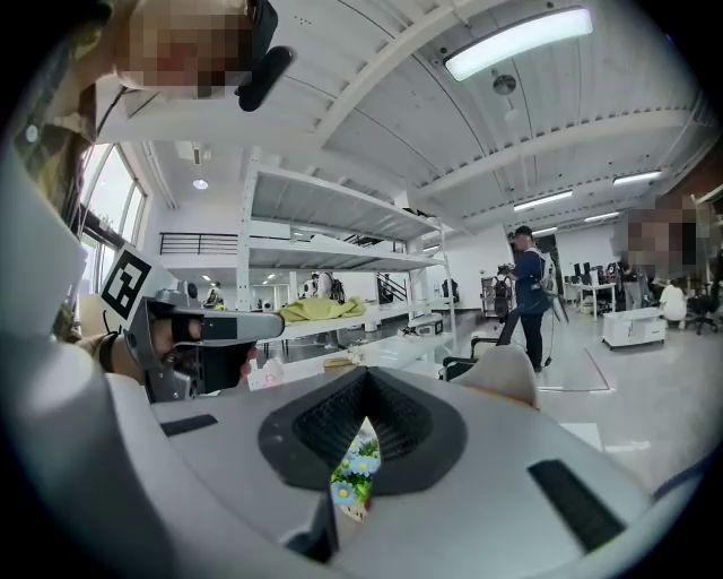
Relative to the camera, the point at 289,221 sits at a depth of 137 centimetres.
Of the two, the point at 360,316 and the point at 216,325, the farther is the point at 360,316.
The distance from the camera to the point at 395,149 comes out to 184 centimetres.
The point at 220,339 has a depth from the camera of 11 centimetres.
